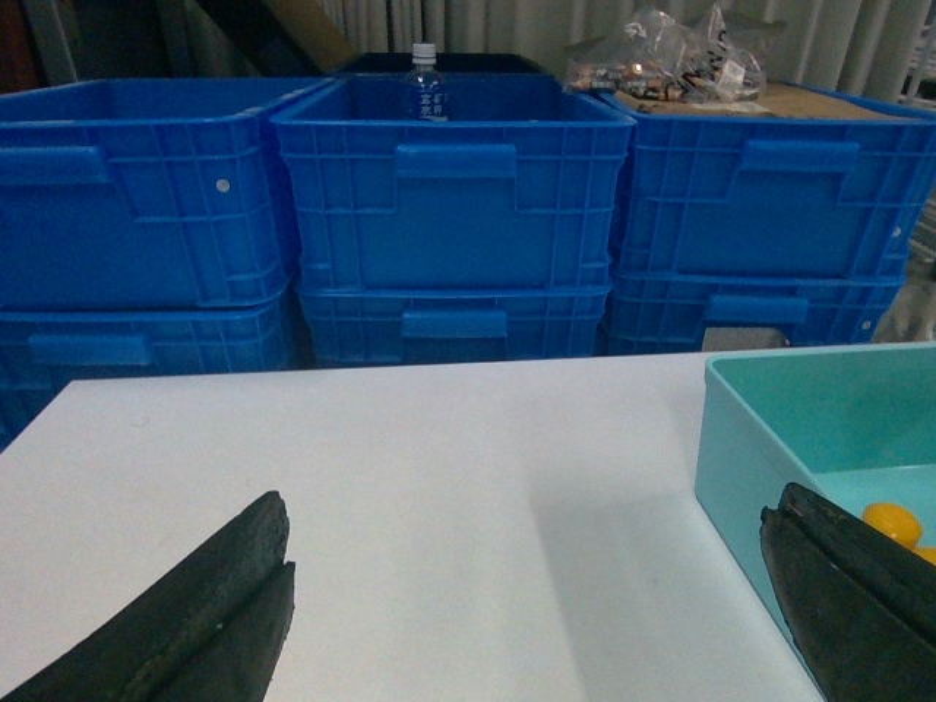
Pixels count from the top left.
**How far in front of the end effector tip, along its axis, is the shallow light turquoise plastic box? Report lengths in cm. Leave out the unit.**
24.7

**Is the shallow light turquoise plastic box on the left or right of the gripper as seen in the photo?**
right

